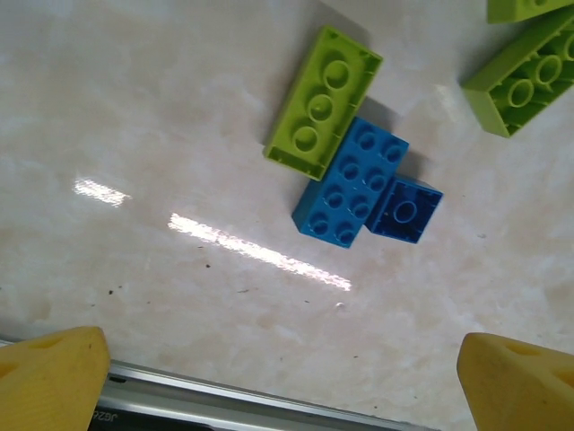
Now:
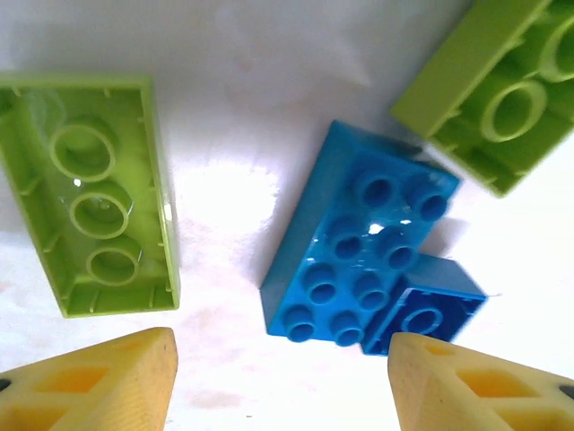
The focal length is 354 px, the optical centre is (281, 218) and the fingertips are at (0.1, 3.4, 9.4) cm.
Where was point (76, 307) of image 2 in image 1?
[273, 154]
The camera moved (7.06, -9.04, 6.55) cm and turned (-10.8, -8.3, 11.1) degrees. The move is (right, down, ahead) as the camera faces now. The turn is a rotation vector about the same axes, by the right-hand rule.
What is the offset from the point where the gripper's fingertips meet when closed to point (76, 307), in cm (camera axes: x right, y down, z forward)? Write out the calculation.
Match in image 1: (273, 154)
Lens distortion: small
Corrected for the turn = (273, 154) rotated by (10.8, 8.3, -11.1) degrees = (306, 79)
Disparity in x = 306 − 76 = 230 px
Pixels from centre = 306 − 281 = 25 px
Depth = (focal length × move right − pixels from centre × move ahead) ÷ disparity = (354 × 7.06 − 25 × 6.55) ÷ 230 = (2499.24 − 163.75) ÷ 230 = 2335.49 ÷ 230 = 10.2 cm
Right of the camera = (x − centre x) × depth ÷ focal length = (76 − 281) × 10.2 ÷ 354 = -5.9 cm
Down from the camera = (y − centre y) × depth ÷ focal length = (307 − 218) × 10.2 ÷ 354 = 2.6 cm
Offset = (right, down, depth) − fingertips = (-5.9, 2.6, 10.2) − (0.1, 3.4, 9.4) = (-6.0, -0.8, 0.8) cm
Between the fingers? no
